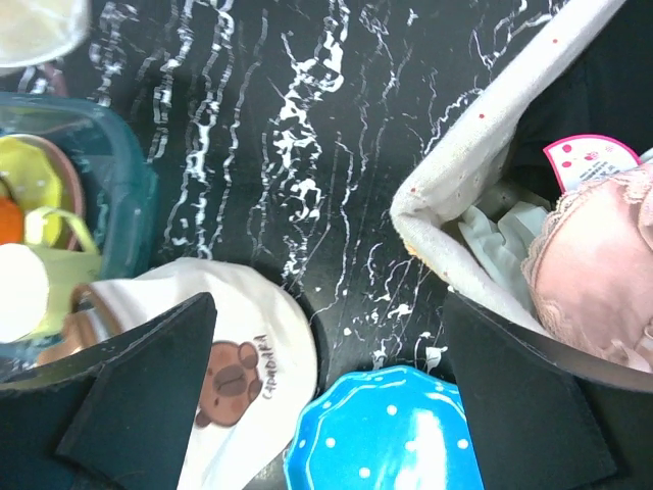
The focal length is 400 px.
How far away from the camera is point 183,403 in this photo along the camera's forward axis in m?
0.117

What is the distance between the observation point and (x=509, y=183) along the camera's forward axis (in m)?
0.315

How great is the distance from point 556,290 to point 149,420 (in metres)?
0.203

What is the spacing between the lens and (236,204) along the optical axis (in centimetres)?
41.7

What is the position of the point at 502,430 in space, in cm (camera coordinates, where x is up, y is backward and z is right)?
(-4.5, -9.8, 4.2)

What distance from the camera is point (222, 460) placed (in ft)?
1.023

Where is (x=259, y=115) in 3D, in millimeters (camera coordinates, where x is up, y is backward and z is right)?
(141, -421, -75)

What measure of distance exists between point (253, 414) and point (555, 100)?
0.309 metres

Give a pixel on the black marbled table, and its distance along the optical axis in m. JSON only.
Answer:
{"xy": [306, 123], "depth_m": 0.407}

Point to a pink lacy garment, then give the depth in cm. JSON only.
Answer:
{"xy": [602, 265], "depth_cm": 21.4}

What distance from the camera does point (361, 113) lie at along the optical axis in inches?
15.48

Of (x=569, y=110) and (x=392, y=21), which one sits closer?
(x=569, y=110)

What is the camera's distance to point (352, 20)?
1.333 feet

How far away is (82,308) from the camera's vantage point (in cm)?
29.7

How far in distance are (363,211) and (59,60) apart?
44.3 cm

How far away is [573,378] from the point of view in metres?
0.070

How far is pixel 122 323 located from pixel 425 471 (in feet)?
0.881

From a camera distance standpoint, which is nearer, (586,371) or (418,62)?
(586,371)

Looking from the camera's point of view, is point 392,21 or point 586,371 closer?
point 586,371
